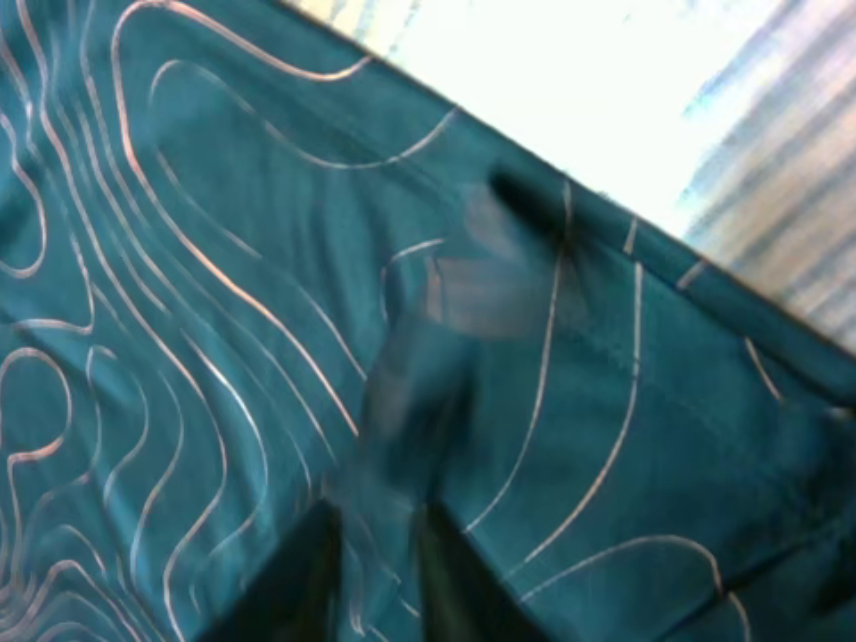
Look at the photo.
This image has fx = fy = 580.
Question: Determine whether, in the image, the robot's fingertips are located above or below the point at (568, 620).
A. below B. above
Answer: B

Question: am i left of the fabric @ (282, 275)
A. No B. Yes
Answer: A

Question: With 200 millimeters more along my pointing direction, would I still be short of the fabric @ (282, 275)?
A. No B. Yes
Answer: A

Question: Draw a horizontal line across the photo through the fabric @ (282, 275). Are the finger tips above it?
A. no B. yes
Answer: A

